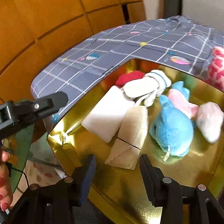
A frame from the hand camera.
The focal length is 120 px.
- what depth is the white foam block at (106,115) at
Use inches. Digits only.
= 8.1
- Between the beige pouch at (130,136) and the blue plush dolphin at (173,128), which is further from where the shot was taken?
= beige pouch
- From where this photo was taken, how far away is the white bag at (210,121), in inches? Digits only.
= 5.3
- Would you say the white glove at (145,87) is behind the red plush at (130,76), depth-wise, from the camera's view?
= Nope
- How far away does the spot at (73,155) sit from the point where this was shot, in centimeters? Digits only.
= 22.3
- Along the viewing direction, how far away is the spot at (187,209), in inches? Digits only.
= 4.3
